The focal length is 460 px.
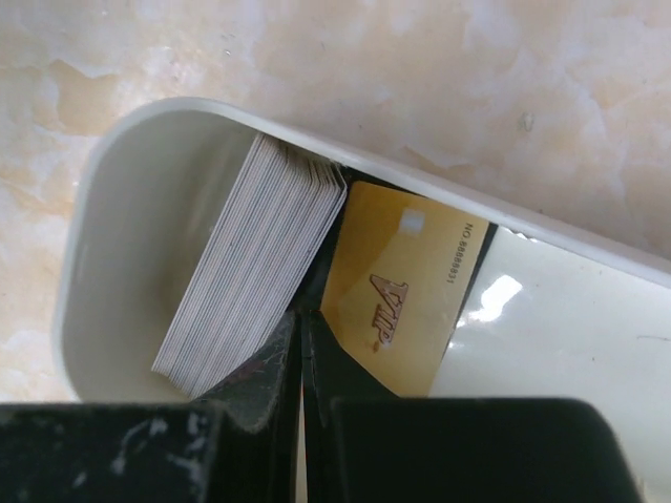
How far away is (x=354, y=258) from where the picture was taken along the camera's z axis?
184mm

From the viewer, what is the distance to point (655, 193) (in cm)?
17.4

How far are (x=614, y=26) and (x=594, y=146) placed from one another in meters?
0.041

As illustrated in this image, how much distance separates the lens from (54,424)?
32 mm

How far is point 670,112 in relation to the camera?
16.7 centimetres

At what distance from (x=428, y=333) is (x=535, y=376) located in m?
0.051

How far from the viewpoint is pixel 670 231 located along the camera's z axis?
177 millimetres

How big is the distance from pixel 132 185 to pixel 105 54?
0.303ft

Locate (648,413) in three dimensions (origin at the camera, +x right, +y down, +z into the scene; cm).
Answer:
(13.1, 6.8, 19.4)

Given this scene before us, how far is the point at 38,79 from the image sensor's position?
0.609ft

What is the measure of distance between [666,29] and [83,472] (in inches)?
8.18

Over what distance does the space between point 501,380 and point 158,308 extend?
14.4 centimetres

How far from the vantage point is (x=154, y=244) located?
0.495 ft

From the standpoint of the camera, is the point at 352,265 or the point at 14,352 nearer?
the point at 352,265

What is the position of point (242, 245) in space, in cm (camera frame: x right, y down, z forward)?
(-2.8, -0.2, 13.7)

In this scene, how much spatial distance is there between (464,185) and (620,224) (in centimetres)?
6.1

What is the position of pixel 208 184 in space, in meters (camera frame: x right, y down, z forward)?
(-0.052, -0.027, 0.183)

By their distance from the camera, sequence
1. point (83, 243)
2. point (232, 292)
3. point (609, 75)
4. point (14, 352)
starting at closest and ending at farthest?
point (83, 243), point (232, 292), point (609, 75), point (14, 352)

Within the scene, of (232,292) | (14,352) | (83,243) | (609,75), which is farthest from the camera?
(14,352)

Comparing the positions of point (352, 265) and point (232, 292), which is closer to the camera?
point (232, 292)

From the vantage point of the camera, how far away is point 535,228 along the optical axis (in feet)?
0.359

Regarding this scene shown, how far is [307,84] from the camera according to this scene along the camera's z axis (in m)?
0.176

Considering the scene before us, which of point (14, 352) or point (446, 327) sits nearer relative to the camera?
point (446, 327)
